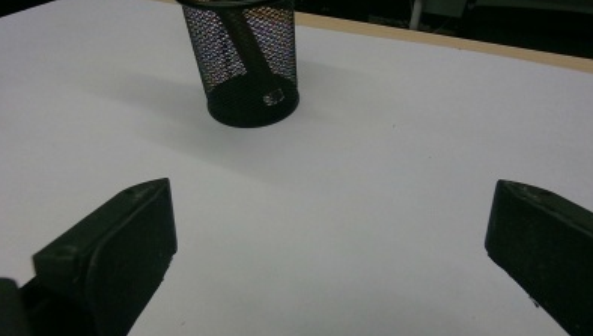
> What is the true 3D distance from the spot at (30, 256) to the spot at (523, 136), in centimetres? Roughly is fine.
Roughly 35 centimetres.
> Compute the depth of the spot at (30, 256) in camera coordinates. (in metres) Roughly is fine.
That's 0.19 metres.
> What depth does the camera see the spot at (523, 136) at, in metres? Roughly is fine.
Maybe 0.25 metres.
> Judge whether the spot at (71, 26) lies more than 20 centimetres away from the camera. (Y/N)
Y
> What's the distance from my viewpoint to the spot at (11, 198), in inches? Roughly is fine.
Close to 9 inches.
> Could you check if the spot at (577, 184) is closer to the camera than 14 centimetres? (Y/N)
N
